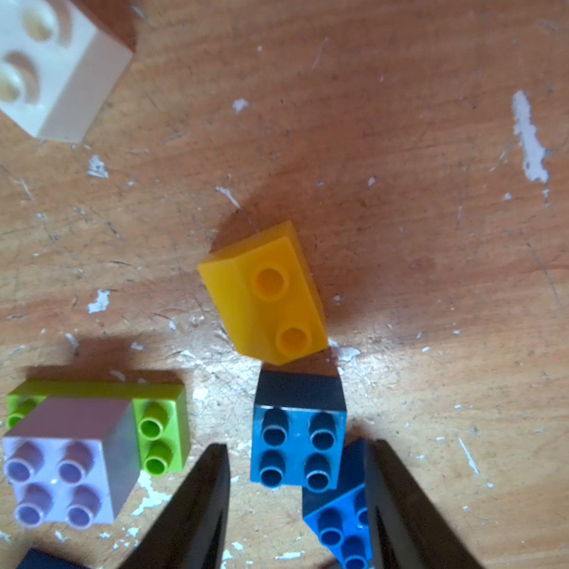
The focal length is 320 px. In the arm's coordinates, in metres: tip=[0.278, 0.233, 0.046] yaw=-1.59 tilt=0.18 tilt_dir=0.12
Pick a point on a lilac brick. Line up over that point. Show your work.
Lilac brick: at (71, 449)
Where the gripper would land: (299, 427)
Gap right in the image ≈ -0.072 m
Gap up in the image ≈ -0.001 m
Image right, in the arm's axes = (cos(yaw), sin(yaw)) = (cos(-1.59), sin(-1.59)) = (-0.019, -1.000)
Image up, in the arm's axes = (-sin(yaw), cos(yaw)) = (1.000, -0.019)
Move = gap right × image right + gap up × image up = -0.072 × (-0.019, -1.000) + (-0.001) × (1.000, -0.019) = (0.000, 0.072) m
Goal = tip + move = (0.278, 0.233) + (0.000, 0.072) = (0.278, 0.305) m
Length of the move = √(0.000² + 0.072²) = 0.072 m
Lined up before moving (within 0.02 m)? 0.072 ≥ 0.02, so no
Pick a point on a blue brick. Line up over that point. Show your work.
Blue brick: at (298, 404)
Where the gripper would land: (299, 427)
Gap right in the image ≈ 0.000 m
Gap up in the image ≈ 0.007 m
Image right, in the arm's axes = (cos(yaw), sin(yaw)) = (cos(-1.59), sin(-1.59)) = (-0.019, -1.000)
Image up, in the arm's axes = (-sin(yaw), cos(yaw)) = (1.000, -0.019)
Move = gap right × image right + gap up × image up = 0.000 × (-0.019, -1.000) + 0.007 × (1.000, -0.019) = (0.007, 0.000) m
Goal = tip + move = (0.278, 0.233) + (0.007, 0.000) = (0.285, 0.233) m
Length of the move = √(0.007² + 0.000²) = 0.007 m
Lined up before moving (within 0.02 m)? 0.007 < 0.02, so yes
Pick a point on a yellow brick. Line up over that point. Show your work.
Yellow brick: at (257, 277)
Where the gripper would land: (299, 427)
Gap right in the image ≈ -0.011 m
Gap up in the image ≈ 0.052 m
Image right, in the arm's axes = (cos(yaw), sin(yaw)) = (cos(-1.59), sin(-1.59)) = (-0.019, -1.000)
Image up, in the arm's axes = (-sin(yaw), cos(yaw)) = (1.000, -0.019)
Move = gap right × image right + gap up × image up = -0.011 × (-0.019, -1.000) + 0.052 × (1.000, -0.019) = (0.052, 0.010) m
Goal = tip + move = (0.278, 0.233) + (0.052, 0.010) = (0.330, 0.243) m
Length of the move = √(0.052² + 0.010²) = 0.053 m
Lined up before moving (within 0.02 m)? 0.053 ≥ 0.02, so no
